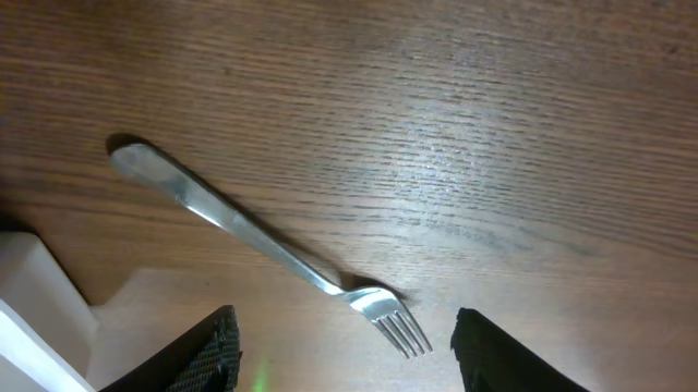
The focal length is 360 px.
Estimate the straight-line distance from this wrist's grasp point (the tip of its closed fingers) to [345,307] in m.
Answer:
0.122

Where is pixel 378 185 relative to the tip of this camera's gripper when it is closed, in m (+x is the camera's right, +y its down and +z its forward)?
(0.014, -0.038, 0.048)

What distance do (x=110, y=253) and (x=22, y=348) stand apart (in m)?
0.052

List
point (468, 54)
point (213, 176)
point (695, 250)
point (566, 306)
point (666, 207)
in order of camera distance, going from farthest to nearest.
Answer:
point (566, 306), point (695, 250), point (666, 207), point (213, 176), point (468, 54)

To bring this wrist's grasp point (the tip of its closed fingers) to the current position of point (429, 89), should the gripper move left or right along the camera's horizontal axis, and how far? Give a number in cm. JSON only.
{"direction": "right", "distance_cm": 2.7}

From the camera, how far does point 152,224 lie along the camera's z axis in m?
0.156

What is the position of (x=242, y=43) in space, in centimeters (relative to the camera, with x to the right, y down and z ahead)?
(-3.0, -4.4, 10.2)

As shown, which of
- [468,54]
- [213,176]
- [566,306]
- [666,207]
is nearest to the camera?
[468,54]

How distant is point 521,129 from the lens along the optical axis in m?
0.125

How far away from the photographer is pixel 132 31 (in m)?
0.099

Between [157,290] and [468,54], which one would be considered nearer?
[468,54]

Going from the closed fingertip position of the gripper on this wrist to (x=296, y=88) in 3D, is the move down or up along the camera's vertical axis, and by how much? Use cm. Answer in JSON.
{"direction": "up", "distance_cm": 6.9}

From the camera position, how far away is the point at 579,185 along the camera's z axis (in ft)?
0.479

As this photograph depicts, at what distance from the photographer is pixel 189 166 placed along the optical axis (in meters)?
0.133

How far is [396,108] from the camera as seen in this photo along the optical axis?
0.118 m

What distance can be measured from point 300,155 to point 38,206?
11.3 centimetres

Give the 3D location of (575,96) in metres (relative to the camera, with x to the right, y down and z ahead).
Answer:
(0.076, -0.033, 0.117)

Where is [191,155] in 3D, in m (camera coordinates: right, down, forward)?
(-0.057, -0.014, 0.129)

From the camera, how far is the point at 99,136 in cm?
12.3

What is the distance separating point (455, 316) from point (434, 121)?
150 millimetres

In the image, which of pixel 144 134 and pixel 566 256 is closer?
pixel 144 134

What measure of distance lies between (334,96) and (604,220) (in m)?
0.139

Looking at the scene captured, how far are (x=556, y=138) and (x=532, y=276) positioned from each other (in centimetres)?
9.5

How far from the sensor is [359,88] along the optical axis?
113mm

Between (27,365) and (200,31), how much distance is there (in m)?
0.137

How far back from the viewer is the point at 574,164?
138 mm

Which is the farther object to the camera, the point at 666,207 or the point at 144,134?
the point at 666,207
